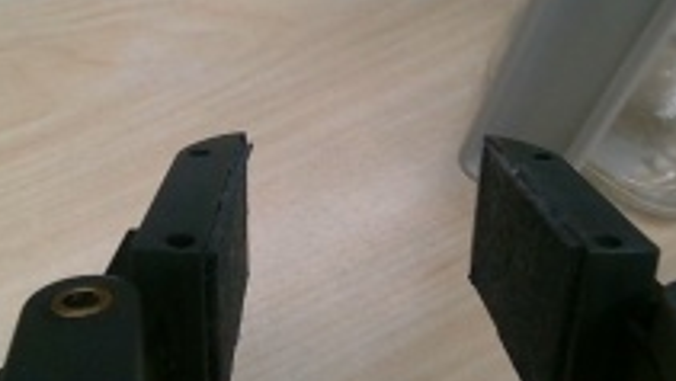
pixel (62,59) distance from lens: 187mm
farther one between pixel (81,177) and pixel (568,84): pixel (81,177)
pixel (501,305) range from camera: 103mm
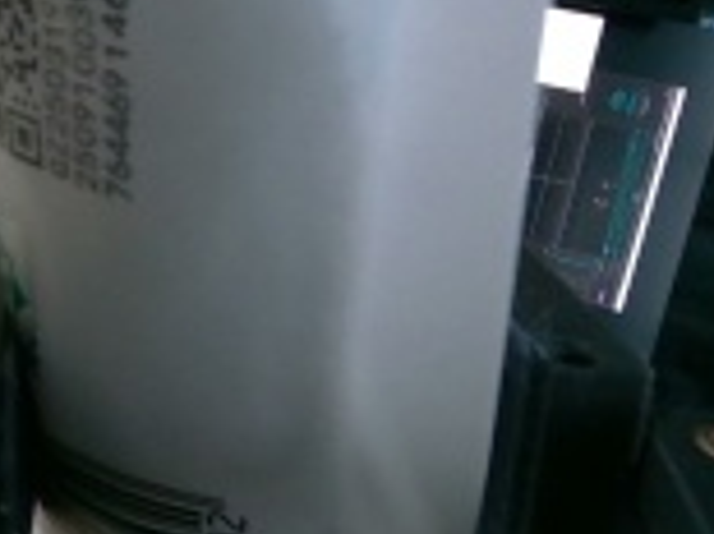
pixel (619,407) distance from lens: 81mm
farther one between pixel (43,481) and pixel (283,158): pixel (43,481)
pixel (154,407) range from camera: 73mm
